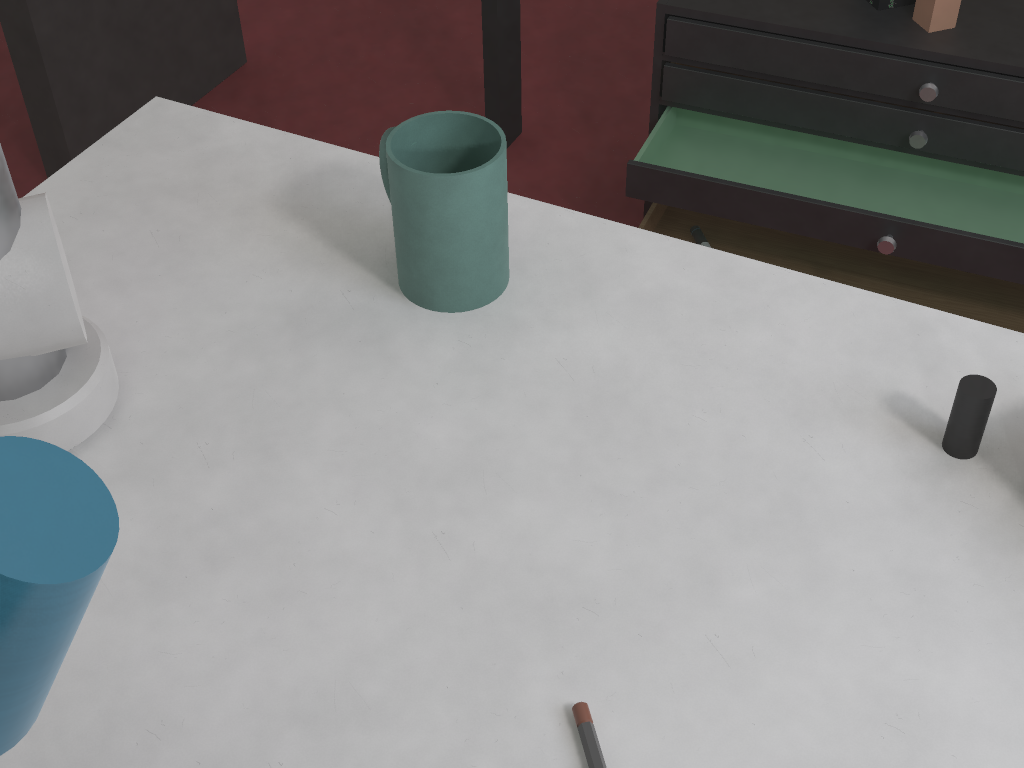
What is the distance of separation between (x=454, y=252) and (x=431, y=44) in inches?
84.34

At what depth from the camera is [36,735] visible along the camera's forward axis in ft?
2.119

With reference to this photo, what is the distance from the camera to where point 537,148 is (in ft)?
8.434

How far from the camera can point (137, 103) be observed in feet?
8.363

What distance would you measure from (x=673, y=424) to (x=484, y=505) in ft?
0.423

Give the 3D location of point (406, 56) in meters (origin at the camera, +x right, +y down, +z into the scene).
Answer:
(-0.226, -0.700, 2.843)

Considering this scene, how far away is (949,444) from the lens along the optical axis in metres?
0.770

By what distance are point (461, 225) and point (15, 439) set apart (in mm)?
446

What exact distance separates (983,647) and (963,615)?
21mm

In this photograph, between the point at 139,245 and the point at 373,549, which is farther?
the point at 139,245

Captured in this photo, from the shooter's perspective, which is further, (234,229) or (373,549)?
(234,229)

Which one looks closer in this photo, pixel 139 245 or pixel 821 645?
pixel 821 645

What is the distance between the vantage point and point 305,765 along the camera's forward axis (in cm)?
63.1

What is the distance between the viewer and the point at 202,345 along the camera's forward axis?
0.857m

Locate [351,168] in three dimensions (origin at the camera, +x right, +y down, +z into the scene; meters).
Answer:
(-0.121, -0.163, 1.004)

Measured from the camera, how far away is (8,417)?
0.760 metres

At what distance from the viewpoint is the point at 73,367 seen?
2.593 ft
